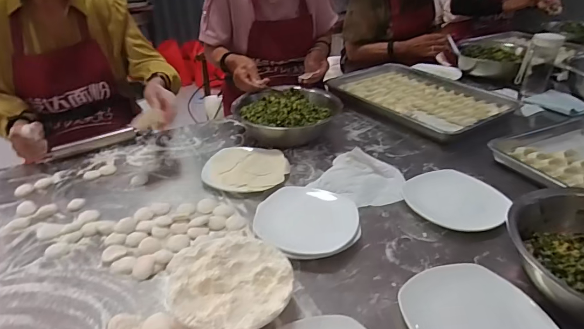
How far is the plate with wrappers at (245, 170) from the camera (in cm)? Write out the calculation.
Edges: (202, 169), (290, 169)
Physical size: about 20.0 cm
Apparent size = 290 - 202 = 88 px
Focal length: about 380 px
Depth = focal length * physical size / apparent size = 380 * 20.0 / 88 = 86.4 cm
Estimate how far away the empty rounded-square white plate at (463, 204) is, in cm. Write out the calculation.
Edges: (405, 181), (505, 221)
Physical size: about 21.0 cm
Apparent size = sqrt((505 - 405)^2 + (221 - 181)^2) = 108 px
Depth = focal length * physical size / apparent size = 380 * 21.0 / 108 = 73.9 cm
